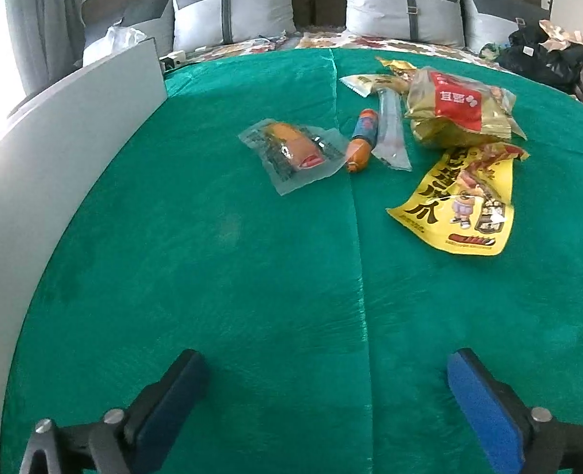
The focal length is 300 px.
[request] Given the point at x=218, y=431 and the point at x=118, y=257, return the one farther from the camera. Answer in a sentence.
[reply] Of the pair the point at x=218, y=431 and the point at x=118, y=257, the one farther out is the point at x=118, y=257.
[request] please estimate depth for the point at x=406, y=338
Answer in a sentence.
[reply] Looking through the camera, the point at x=406, y=338 is about 4 inches away.
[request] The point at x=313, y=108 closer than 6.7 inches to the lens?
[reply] nope
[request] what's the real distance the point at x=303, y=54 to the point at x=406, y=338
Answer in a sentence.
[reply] Going straight from the point at x=303, y=54 to the point at x=406, y=338 covers 21 inches.
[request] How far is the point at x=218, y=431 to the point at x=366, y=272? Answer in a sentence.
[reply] The point at x=218, y=431 and the point at x=366, y=272 sit about 4 inches from each other.
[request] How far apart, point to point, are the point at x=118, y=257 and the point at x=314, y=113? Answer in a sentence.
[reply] The direct distance between the point at x=118, y=257 and the point at x=314, y=113 works out to 8 inches.
